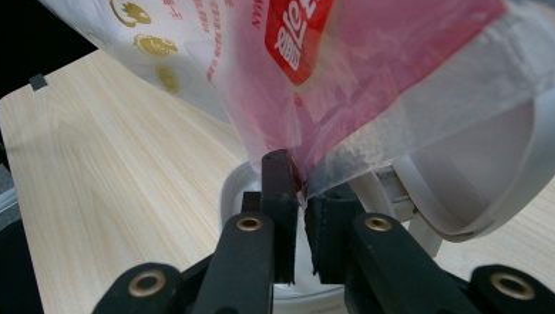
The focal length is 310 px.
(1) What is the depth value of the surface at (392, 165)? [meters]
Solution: 0.14 meters.
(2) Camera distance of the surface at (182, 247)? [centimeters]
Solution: 25 centimeters.
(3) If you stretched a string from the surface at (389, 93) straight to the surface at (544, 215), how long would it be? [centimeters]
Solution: 23 centimeters.
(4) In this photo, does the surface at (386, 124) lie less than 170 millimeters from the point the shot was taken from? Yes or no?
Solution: Yes.
